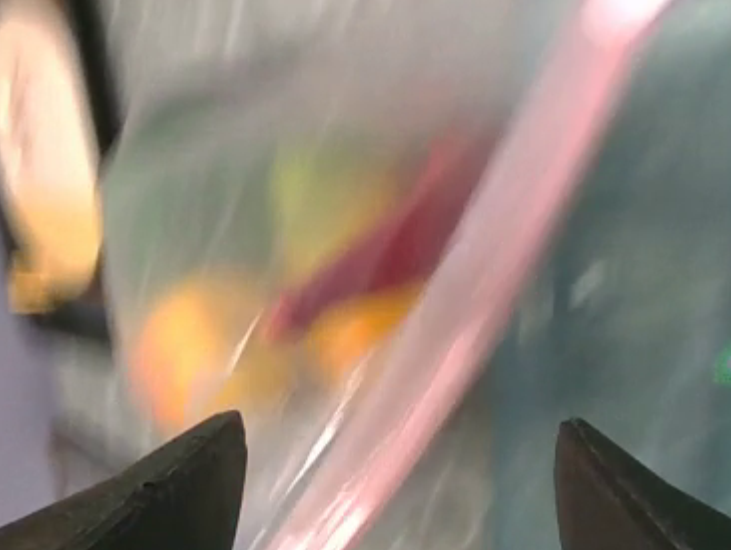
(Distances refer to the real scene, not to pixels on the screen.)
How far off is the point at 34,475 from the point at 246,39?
56.1cm

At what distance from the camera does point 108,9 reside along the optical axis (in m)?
0.526

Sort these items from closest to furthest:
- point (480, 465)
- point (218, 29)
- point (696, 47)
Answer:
point (696, 47) < point (480, 465) < point (218, 29)

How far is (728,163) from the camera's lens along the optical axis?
243 mm

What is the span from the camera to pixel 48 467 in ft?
2.629

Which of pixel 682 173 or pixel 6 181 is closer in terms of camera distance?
pixel 682 173

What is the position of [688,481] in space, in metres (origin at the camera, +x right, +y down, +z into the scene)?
(0.119, 0.076, 0.276)

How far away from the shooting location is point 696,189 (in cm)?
25.3

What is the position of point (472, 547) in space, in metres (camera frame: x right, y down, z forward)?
(0.053, 0.134, 0.374)

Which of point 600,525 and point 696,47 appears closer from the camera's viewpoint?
point 600,525

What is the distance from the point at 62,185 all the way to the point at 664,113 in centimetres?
49.9

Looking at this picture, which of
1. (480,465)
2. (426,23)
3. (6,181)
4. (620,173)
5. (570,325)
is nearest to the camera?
(620,173)

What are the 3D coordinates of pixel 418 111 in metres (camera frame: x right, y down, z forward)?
(0.023, -0.069, 0.340)

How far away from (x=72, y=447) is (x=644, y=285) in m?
0.663

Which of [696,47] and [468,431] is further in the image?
[468,431]

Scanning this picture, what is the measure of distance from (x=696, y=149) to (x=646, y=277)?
4.8 centimetres

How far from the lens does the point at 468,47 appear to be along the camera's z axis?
313mm

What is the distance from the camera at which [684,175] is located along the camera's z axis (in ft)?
0.837

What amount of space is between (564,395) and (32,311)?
55.9 cm

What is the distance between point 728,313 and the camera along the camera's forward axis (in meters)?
0.252

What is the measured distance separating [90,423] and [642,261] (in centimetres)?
60.3

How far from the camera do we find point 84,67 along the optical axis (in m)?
0.533

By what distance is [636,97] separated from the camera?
263 mm
